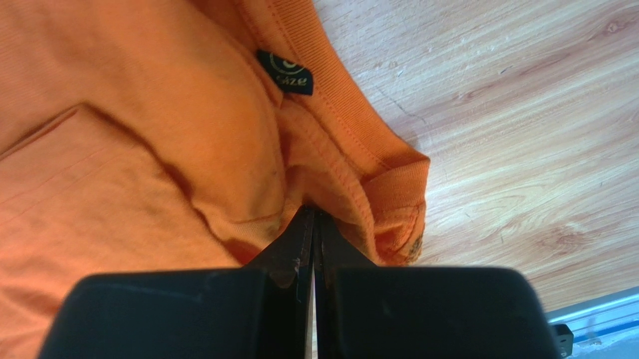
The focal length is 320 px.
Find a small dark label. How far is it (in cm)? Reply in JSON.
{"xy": [291, 76], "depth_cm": 11.6}
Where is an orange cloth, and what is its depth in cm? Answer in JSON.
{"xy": [167, 160], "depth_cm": 12.8}
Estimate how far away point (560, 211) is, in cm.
19.0
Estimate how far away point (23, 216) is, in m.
0.14
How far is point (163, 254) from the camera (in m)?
0.16
